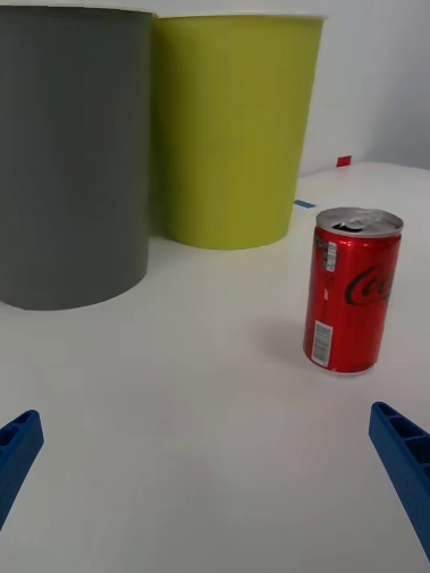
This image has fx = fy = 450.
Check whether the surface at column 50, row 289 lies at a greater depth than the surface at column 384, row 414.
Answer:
yes
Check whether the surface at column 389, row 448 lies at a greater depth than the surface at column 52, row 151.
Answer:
no
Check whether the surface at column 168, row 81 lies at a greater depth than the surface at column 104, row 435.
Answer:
yes
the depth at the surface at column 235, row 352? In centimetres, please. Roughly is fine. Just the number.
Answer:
33
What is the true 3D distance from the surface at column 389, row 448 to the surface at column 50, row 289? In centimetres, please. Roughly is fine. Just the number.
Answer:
32
